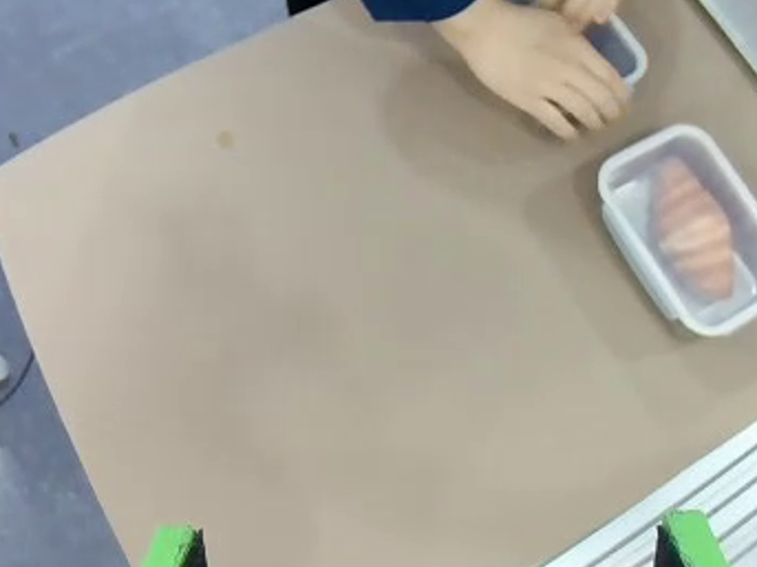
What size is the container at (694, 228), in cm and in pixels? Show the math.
Real span: about 19.9 cm
Edge pixels: (632, 143), (751, 322)
Span in the image = sqrt((751 - 632)^2 + (322 - 143)^2) = 215 px
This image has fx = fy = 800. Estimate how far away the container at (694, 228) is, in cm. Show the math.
Depth = focal length * real span / span in the image = 800 * 19.9 / 215 = 74.0 cm
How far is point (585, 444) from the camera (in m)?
0.703
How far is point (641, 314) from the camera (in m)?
0.740
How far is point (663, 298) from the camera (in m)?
0.701
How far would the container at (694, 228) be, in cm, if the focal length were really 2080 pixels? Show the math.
Depth = focal length * real span / span in the image = 2080 * 19.9 / 215 = 192.5 cm
